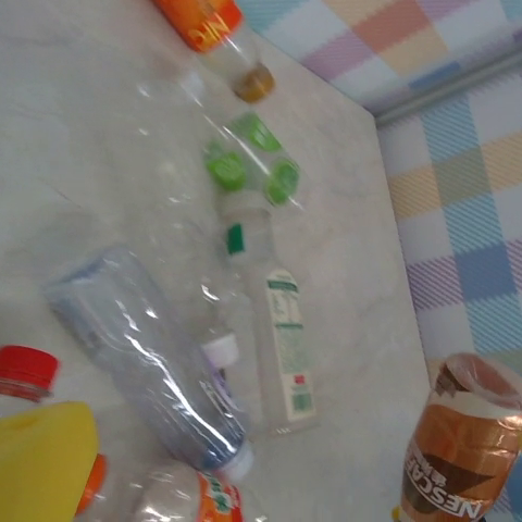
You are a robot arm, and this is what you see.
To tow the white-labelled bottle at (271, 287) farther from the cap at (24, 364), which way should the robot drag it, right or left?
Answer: right
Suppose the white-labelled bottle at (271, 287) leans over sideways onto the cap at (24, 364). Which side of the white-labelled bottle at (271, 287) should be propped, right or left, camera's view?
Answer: left
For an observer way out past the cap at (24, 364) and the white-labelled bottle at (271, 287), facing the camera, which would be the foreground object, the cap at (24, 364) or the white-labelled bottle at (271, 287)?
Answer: the white-labelled bottle
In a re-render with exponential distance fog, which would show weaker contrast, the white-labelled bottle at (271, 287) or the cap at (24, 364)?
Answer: the white-labelled bottle
